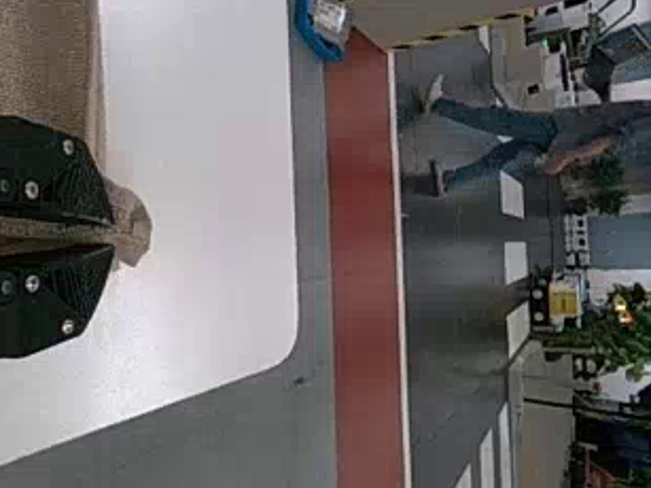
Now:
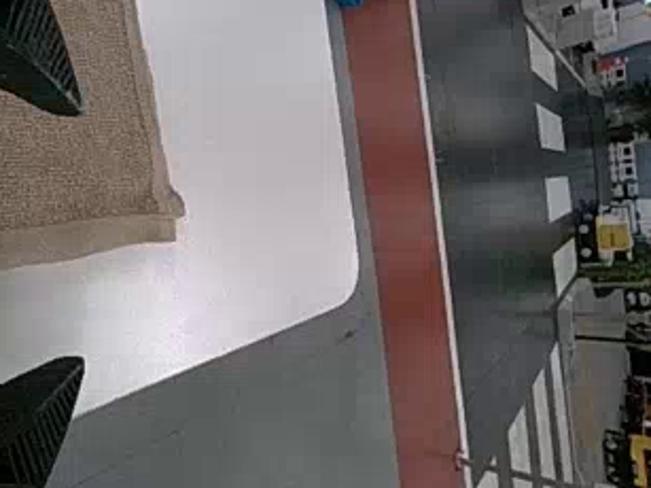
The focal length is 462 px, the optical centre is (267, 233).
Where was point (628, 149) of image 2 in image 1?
[582, 221]
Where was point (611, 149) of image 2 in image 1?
[566, 220]
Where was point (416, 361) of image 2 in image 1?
[366, 415]
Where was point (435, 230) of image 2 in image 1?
[395, 284]
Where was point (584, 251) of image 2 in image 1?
[536, 315]
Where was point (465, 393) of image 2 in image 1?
[413, 450]
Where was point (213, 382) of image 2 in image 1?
[154, 425]
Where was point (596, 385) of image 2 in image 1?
[542, 449]
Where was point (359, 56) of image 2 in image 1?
[335, 110]
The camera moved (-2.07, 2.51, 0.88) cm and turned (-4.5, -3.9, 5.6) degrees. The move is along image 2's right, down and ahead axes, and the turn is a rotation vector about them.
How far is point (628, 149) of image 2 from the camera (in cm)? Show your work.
In image 1: (582, 221)
Lens distortion: small
With the camera's turn undone = (582, 221) rotated by (4.5, 3.9, -5.6) degrees = (628, 149)
Parallax in x = 628 − 628 = 0 px, too small to triangulate
Estimated depth ≈ 1218.8 cm
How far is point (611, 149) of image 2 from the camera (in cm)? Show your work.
In image 1: (566, 220)
Lens distortion: small
With the camera's turn undone = (566, 220) rotated by (4.5, 3.9, -5.6) degrees = (611, 150)
Parallax in y = 150 − 149 = 1 px, too small to triangulate
Estimated depth ≈ 1235.6 cm
